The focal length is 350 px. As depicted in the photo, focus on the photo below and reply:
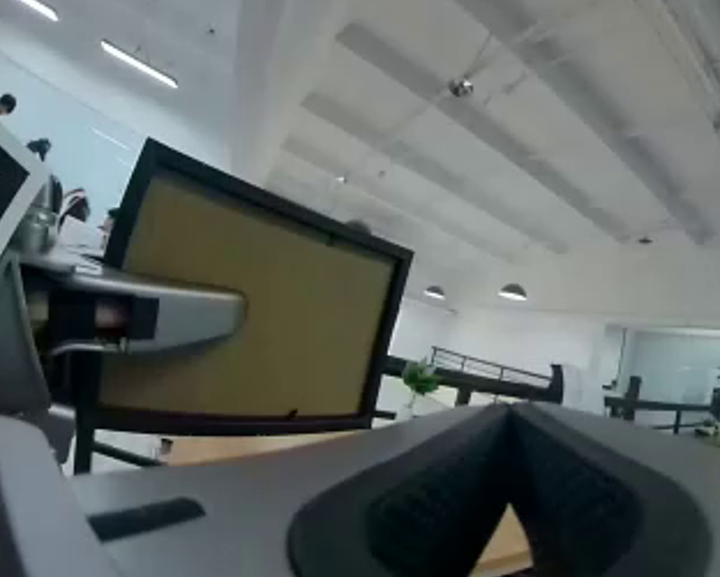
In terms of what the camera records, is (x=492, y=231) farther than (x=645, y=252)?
Yes

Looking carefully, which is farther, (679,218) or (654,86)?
(679,218)

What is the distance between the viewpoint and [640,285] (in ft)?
13.172

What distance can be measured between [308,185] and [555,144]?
467.7cm

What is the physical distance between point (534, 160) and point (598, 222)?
1521 millimetres

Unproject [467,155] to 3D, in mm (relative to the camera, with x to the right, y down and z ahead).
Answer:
(1299, -1720, 4169)

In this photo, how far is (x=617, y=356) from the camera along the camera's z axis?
14.705 feet

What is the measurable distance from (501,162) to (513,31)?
2061 mm

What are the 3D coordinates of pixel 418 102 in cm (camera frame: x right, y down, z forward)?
(53.4, -205.2, 356.5)

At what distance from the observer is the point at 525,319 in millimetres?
5989

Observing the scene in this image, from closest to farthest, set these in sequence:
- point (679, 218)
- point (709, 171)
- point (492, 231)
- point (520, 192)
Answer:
point (709, 171), point (679, 218), point (520, 192), point (492, 231)

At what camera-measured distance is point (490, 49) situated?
7.811 ft

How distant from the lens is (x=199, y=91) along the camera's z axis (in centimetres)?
482.8

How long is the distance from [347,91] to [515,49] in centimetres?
233.0

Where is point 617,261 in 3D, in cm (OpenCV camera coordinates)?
(392.9, -32.7, 440.8)

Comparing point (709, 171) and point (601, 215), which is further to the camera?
point (601, 215)

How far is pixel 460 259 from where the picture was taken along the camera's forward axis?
7095 mm

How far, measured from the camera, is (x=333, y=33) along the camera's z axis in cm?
293.6

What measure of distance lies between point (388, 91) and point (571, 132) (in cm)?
207.9

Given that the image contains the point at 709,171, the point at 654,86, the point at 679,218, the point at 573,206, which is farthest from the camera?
the point at 573,206

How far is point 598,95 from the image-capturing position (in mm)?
2225

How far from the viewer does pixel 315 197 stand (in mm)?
6886

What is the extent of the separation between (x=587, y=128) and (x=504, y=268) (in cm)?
403.2
